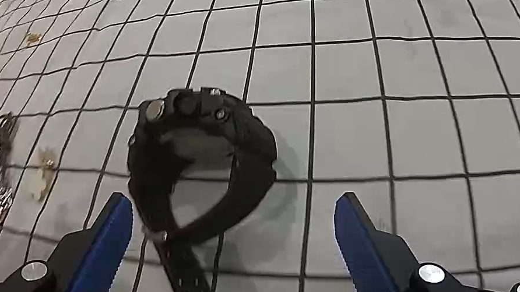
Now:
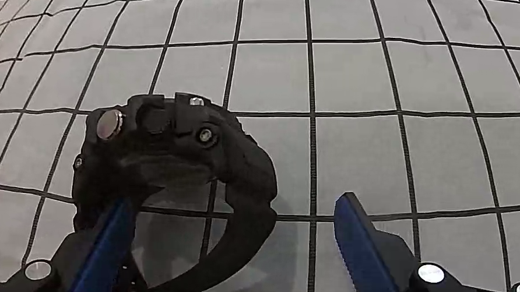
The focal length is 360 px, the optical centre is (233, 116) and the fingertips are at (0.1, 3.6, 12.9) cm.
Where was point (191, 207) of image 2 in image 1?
[218, 174]
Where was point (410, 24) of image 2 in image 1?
[399, 23]
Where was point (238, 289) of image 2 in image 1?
[251, 232]
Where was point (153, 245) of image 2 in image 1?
[189, 203]
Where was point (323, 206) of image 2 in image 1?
[318, 172]
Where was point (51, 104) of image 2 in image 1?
[104, 103]
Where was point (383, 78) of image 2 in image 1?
[372, 71]
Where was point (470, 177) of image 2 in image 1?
[443, 148]
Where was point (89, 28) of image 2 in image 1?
[133, 40]
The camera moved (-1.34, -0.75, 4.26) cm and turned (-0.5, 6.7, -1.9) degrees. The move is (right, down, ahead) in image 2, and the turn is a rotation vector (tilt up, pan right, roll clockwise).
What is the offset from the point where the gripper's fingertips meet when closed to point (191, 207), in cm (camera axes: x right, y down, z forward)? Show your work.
Same point in image 1: (218, 174)
Lens distortion: small
Without the rotation = (218, 174) rotated by (0.5, -6.7, 1.9) degrees = (174, 170)
Parallax in y = 170 - 207 = -37 px
Pixels from centre = 170 - 116 = 54 px
Depth = (focal length · move down - pixels from centre · move ahead) / parallax = (360 · (-0.75) - 54 · 4.26) / (-37) = (-270 - 230.04) / (-37) = -500.04 / (-37) = 13.5 cm
Right of the camera = (x - centre x) · depth / focal length = (191 - 233) · 13.5 / 360 = -1.6 cm
Down from the camera = (y - centre y) · depth / focal length = (207 - 116) · 13.5 / 360 = 3.4 cm
From the fingertips = (right, down, depth) - fingertips = (-1.6, 3.4, 13.5) - (0.1, 3.6, 12.9) = (-1.7, -0.2, 0.6) cm
Would the fingertips close on that exact spot? maybe
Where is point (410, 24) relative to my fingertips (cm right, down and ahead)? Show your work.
Same point in image 1: (399, 23)
Lens distortion: noticeable, but triangulation still works here
Without the rotation = (399, 23) rotated by (0.5, -6.7, 1.9) degrees = (354, 29)
Parallax in x = 354 - 410 = -56 px
Pixels from centre = 354 - 233 = 121 px
Depth = (focal length · move right - pixels from centre · move ahead) / parallax = (360 · (-1.34) - 121 · 4.26) / (-56) = (-482.4 - 515.46) / (-56) = -997.86 / (-56) = 17.8 cm
Right of the camera ≈ 9.8 cm
Down from the camera ≈ -5.2 cm
From the fingertips = (right, down, depth) - fingertips = (9.8, -5.2, 17.8) - (0.1, 3.6, 12.9) = (9.7, -8.8, 4.9) cm
Would the fingertips close on that exact spot? no
